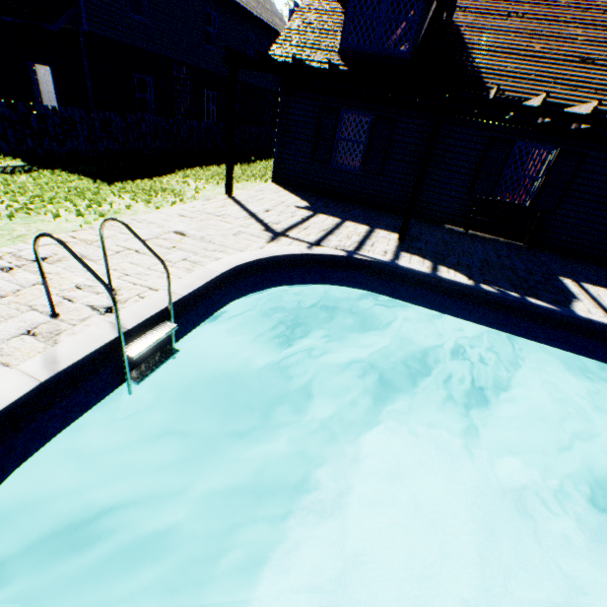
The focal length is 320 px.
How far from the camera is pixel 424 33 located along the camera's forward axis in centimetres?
936

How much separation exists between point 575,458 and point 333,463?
15.8 feet

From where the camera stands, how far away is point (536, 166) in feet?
29.0

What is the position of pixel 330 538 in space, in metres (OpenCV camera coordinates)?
(0.36, 3.12, 4.14)

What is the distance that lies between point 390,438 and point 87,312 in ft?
16.6

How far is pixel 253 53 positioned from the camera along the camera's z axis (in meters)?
21.0

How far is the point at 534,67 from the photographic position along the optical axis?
8.35 metres

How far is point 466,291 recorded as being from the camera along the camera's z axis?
582cm

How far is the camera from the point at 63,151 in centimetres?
917

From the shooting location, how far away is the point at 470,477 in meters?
5.23

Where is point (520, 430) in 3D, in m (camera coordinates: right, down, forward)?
(4.43, 2.59, 6.32)

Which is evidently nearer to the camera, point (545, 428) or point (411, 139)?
point (545, 428)

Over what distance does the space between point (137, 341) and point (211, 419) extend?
2660mm

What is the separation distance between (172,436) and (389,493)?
346 centimetres

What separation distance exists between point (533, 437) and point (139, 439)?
23.4 ft

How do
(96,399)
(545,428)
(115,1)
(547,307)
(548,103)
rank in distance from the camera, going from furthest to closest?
(115,1) > (548,103) > (545,428) > (547,307) > (96,399)

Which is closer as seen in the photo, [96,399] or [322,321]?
[96,399]

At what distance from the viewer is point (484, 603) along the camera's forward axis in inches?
149

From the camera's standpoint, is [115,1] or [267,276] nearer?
[267,276]

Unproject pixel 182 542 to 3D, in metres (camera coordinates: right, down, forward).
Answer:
(-1.48, 2.94, 3.87)

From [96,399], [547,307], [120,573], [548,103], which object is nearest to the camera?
[96,399]

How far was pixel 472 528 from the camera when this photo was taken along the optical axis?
14.8ft

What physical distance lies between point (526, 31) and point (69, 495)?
14.3m
